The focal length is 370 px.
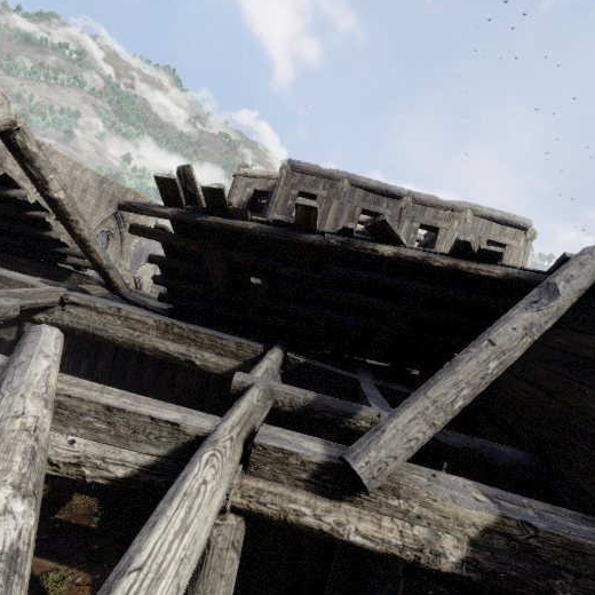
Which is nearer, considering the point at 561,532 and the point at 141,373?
the point at 561,532

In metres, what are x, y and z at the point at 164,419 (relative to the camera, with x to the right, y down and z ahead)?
(-1.34, 1.24, 3.79)

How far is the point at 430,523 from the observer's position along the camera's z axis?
365cm

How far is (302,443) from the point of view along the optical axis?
3985mm

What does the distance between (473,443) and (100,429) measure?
192 inches

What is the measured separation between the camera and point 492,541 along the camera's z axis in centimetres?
360

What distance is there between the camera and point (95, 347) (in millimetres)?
10920

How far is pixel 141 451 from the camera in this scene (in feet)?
12.5

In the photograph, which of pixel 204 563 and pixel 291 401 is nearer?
pixel 204 563

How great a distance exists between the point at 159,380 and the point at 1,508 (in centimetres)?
953

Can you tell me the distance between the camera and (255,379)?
220 inches

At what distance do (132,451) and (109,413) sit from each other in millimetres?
451

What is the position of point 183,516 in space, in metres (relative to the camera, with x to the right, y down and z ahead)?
(-0.70, 1.36, 2.32)

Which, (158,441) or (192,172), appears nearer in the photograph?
(158,441)

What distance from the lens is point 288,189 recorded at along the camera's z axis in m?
13.1

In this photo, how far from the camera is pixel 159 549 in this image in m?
2.05

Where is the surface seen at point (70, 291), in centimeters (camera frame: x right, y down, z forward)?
(-506, -15, 847)

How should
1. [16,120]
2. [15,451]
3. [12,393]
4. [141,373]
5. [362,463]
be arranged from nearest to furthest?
[15,451], [12,393], [362,463], [16,120], [141,373]

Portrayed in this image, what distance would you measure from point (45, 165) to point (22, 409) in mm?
5579

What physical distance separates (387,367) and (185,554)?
808 cm

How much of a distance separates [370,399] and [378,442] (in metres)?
2.55

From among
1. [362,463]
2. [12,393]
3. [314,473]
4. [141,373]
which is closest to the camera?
[12,393]

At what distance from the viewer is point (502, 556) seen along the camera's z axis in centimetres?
357
